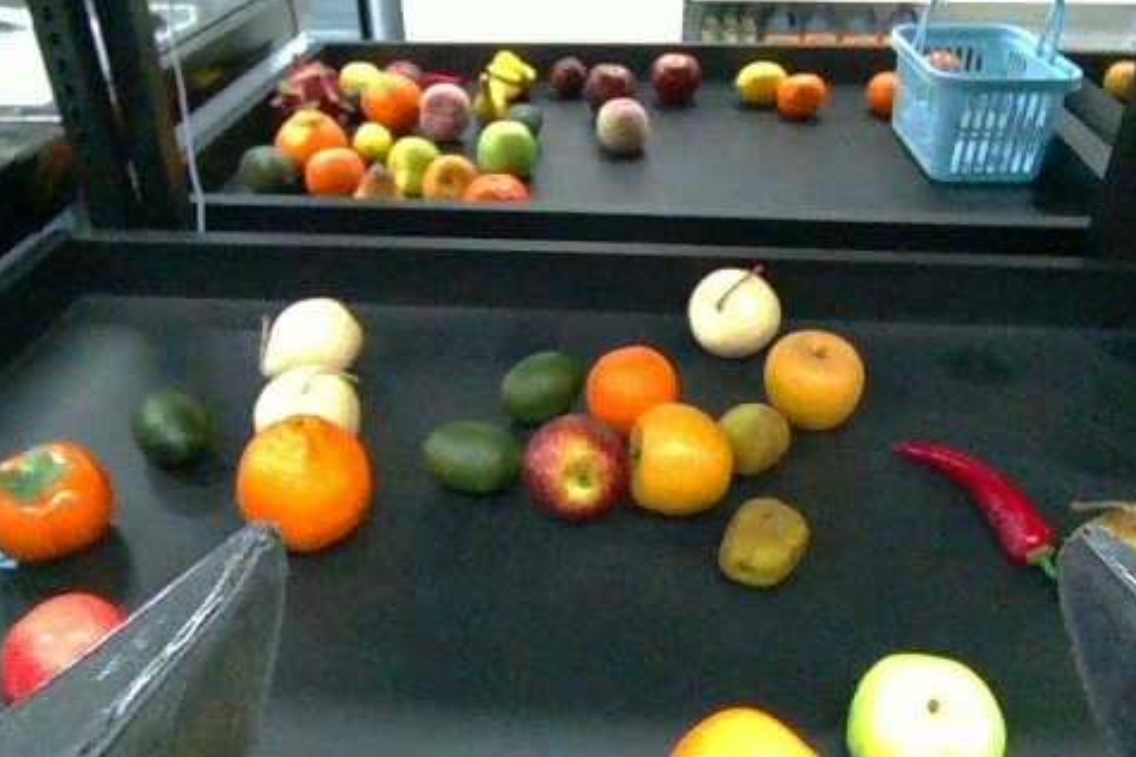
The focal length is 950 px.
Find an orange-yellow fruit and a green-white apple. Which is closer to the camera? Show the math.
Orange-yellow fruit: at (678, 459), depth ≈ 72.7 cm
Green-white apple: at (929, 734), depth ≈ 51.3 cm
Compare the depths: 51.3 < 72.7
Closer to the camera: green-white apple
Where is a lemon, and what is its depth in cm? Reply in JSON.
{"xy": [760, 84], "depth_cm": 201.4}
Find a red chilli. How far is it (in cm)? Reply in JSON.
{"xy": [984, 500], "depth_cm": 76.0}
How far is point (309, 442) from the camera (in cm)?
70.3
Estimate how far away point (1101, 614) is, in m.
0.094
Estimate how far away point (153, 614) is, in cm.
8.0
